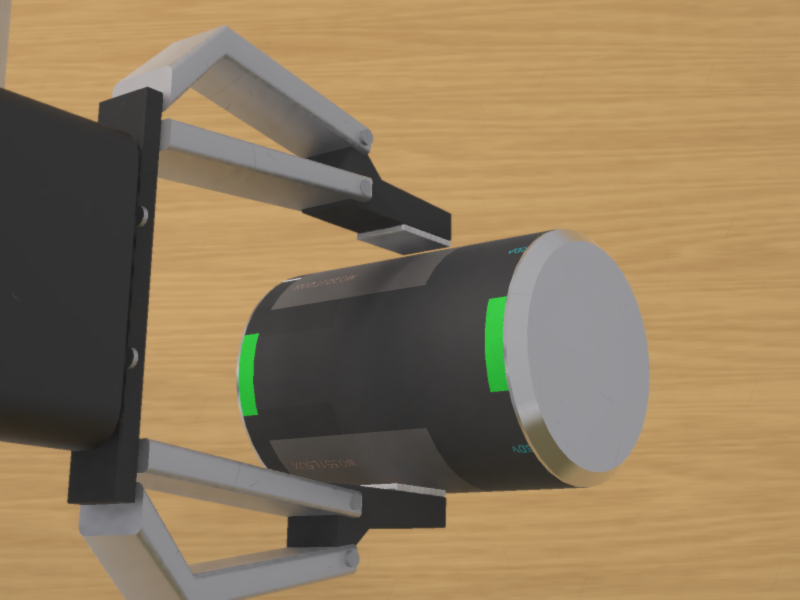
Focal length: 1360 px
How far does the camera sit from the can located at (451, 369) (millimeters)? Just the number.

372

What's the depth of point (169, 168) in this frame (millimeters)? Just the number.

347

Distance, the can located at (451, 369) to point (99, 205) (millimeters)? Just the number.

111

closer one? point (622, 459) / point (647, 209)

point (622, 459)

Where along the depth axis is point (99, 205), counting from the camera (millimeters)? Just the number.

310

Give an estimate of the distance between point (34, 435) and point (315, 99). (Unit: millimeters) Just the number.

128

How far back is point (315, 99) relative to point (34, 435), as seen by the camera (millimeters)? Just the number.

79

Distance, point (647, 209) to point (397, 211) (millimeters)? Just the number.

1183

